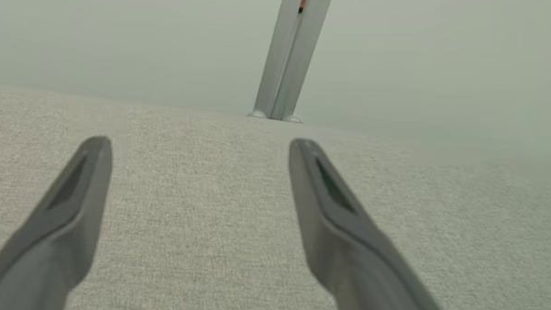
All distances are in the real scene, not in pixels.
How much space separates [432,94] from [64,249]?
85.7cm

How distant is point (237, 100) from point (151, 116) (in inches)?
14.85

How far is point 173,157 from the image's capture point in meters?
0.360

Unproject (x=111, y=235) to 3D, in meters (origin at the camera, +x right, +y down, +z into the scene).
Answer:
(-0.101, 0.050, 0.266)

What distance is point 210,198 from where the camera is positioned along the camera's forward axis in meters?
0.324

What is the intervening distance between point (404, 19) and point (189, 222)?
1.996ft

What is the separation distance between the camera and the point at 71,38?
668mm

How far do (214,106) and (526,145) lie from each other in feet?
2.014

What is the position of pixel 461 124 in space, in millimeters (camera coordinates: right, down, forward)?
(339, -59, 911)

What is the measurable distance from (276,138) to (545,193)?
0.271m

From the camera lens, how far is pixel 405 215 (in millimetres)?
378

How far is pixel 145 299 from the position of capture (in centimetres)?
23.7

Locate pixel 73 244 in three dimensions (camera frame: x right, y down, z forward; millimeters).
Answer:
(-36, 16, 76)

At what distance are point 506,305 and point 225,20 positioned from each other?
0.547 m

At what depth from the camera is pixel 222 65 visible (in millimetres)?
750

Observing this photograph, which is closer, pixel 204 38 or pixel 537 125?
pixel 204 38

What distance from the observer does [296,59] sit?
0.773 m

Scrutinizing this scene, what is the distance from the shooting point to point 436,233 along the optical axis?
0.370 m

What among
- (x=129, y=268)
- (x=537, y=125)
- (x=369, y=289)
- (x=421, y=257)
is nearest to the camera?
(x=369, y=289)

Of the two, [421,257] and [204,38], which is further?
[204,38]

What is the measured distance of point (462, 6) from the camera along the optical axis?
30.85 inches

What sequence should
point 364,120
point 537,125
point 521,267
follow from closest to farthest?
point 521,267 < point 364,120 < point 537,125
